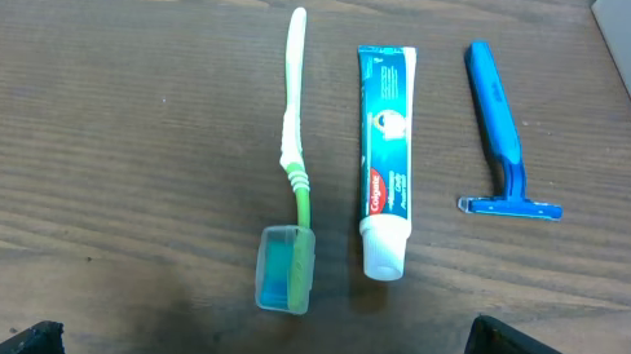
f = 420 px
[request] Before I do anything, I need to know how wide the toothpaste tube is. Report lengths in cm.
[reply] 2.2
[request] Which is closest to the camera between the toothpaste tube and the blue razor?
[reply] blue razor
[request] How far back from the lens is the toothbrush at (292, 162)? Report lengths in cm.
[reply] 21.2
